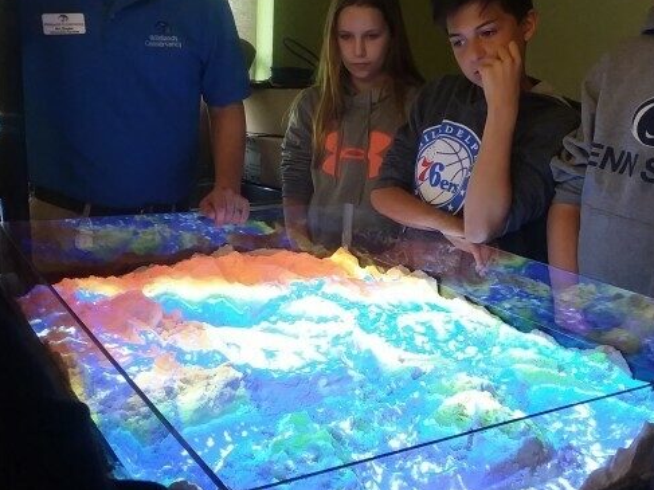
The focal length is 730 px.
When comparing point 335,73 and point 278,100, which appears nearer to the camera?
point 335,73

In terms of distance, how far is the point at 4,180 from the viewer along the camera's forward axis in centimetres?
133

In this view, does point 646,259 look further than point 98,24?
No

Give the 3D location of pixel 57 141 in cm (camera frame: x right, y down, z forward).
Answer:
(-60, -23, 163)

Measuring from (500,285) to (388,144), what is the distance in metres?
0.60

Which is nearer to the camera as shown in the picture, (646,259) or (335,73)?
(646,259)

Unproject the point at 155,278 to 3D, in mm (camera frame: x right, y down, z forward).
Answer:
(-337, 66, 1427)

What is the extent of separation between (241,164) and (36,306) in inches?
30.1

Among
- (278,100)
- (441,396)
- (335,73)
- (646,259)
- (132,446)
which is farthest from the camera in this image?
(278,100)

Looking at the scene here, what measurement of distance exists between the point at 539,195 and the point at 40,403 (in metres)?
1.16

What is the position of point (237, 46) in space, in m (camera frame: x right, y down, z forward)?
(-0.21, -0.46, 1.70)

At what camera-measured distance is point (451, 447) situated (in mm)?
649

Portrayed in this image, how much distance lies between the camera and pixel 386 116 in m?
1.84

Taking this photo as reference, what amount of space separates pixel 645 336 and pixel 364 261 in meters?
0.65

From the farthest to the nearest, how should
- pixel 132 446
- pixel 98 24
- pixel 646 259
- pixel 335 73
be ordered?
pixel 335 73
pixel 98 24
pixel 646 259
pixel 132 446

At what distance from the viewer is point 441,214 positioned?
4.99ft

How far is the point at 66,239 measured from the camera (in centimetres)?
139

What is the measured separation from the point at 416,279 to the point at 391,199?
22 centimetres

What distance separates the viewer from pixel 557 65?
11.6 ft

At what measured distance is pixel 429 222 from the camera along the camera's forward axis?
1.51 metres

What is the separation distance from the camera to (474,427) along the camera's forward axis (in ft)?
2.31

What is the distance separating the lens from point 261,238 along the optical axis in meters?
1.62

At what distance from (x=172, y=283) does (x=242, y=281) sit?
0.14 meters
